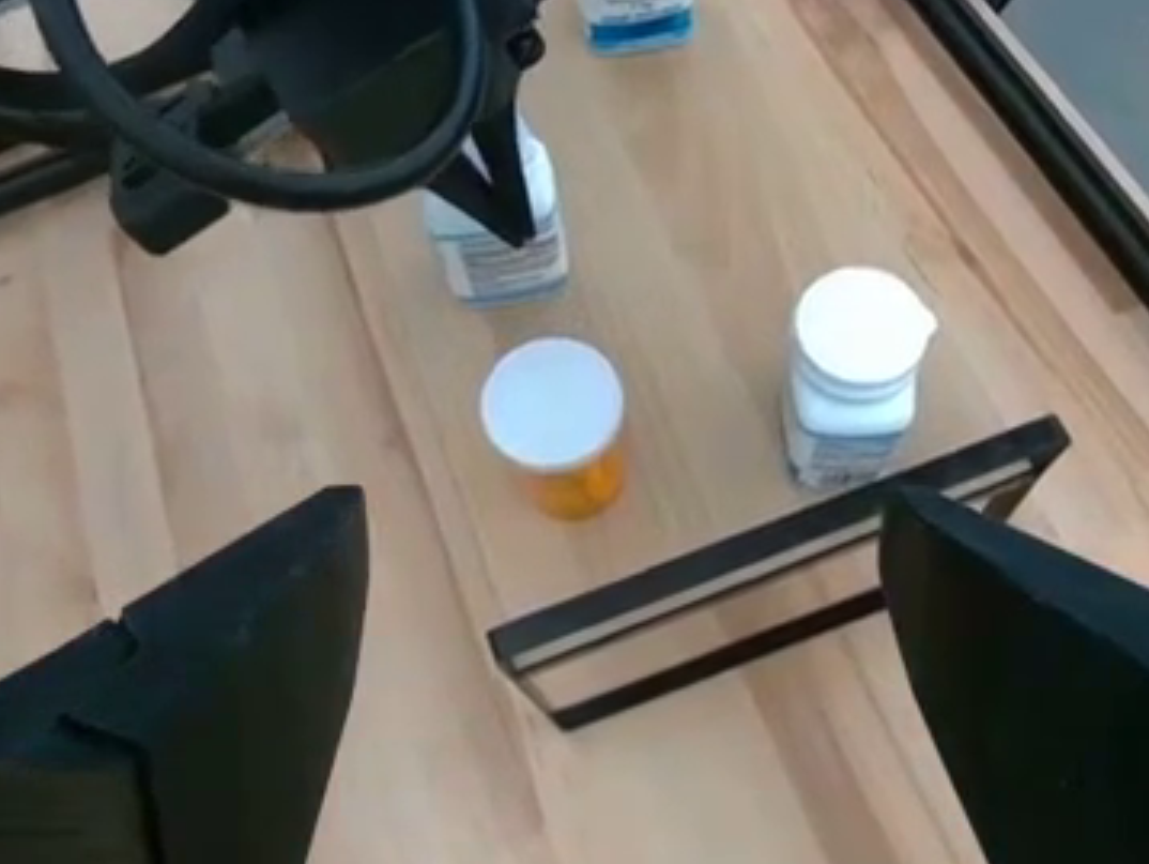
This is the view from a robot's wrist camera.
Suppose a bug flipped the camera feed horizontally. Would the white bottle @ (861, 319) then show up to the left or right of the round white cap @ (556, 390)? -> left
If you flipped this picture across its vertical axis, on which side of the white bottle @ (861, 319) would the round white cap @ (556, 390) be: left or right? -> right
